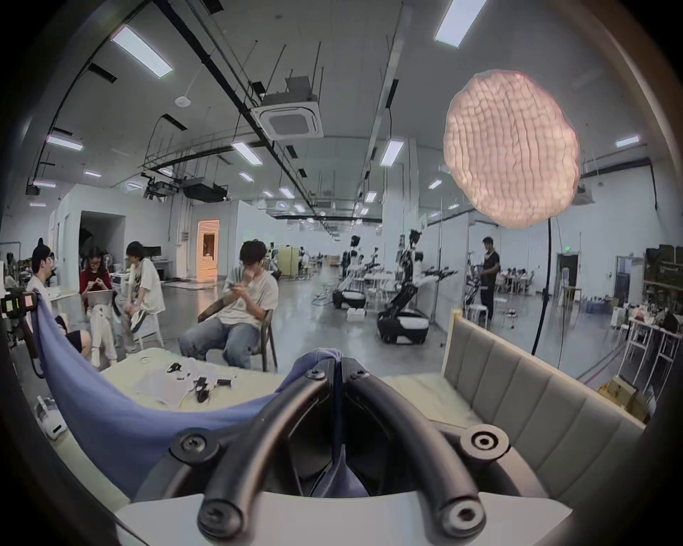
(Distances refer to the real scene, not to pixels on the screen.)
The point at (488, 416) and the point at (493, 414) are 0.03 m apart.
The point at (493, 414) and the point at (439, 354) differ in depth, and the closer of them is the point at (493, 414).
The depth of the point at (219, 118) is 4.02 m.
The camera's distance to the point at (433, 144) comes out to 5.48 m.
